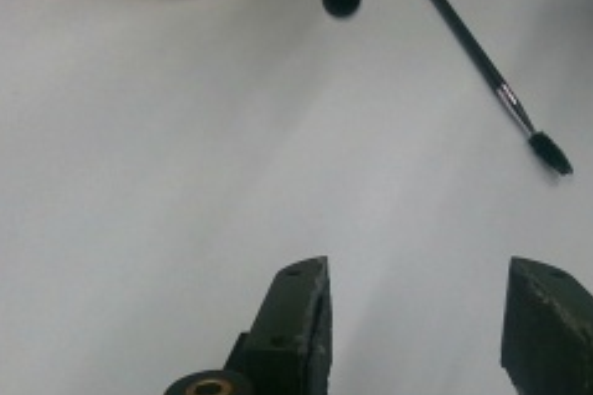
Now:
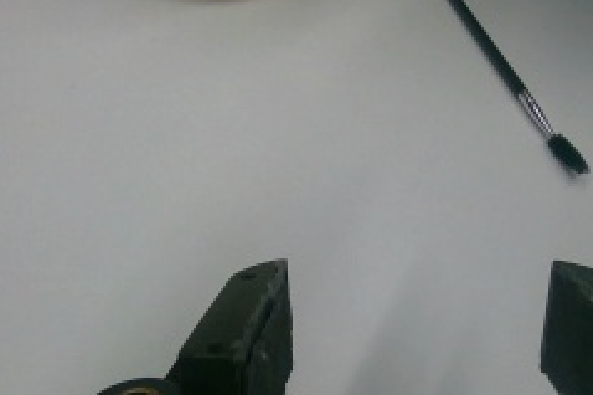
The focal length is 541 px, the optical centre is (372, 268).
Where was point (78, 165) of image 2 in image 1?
[24, 180]
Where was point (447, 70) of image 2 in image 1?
[422, 64]
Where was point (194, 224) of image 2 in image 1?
[151, 242]
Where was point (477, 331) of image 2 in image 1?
[456, 351]
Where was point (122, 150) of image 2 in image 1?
[73, 162]
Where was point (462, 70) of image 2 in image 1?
[438, 64]
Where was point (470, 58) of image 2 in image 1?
[446, 50]
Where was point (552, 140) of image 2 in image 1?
[533, 138]
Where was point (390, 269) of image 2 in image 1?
[363, 285]
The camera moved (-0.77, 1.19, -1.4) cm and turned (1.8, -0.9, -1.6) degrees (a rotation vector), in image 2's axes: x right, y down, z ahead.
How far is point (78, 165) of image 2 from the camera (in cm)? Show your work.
Match in image 1: (24, 180)
Lens distortion: small
Corrected for the turn = (24, 180) rotated by (-1.8, 0.9, 1.6) degrees = (40, 189)
Shift in x = 40 - 78 = -38 px
Pixels from centre = 40 - 372 = -332 px
Depth = (focal length * move right - pixels from centre * move ahead) / shift = (541 * (-0.77) - (-332) * (-1.4)) / (-38) = (-416.57 - 464.8) / (-38) = -881.37 / (-38) = 23.2 cm
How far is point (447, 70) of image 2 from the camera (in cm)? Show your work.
Match in image 1: (422, 64)
Lens distortion: small
Corrected for the turn = (422, 64) rotated by (-1.8, 0.9, 1.6) degrees = (435, 84)
Shift in y = 84 - 70 = 14 px
Pixels from centre = 84 - 268 = -184 px
Depth = (focal length * move down - pixels from centre * move ahead) / shift = (541 * 1.19 - (-184) * (-1.4)) / 14 = (643.79 - 257.6) / 14 = 386.19 / 14 = 27.6 cm
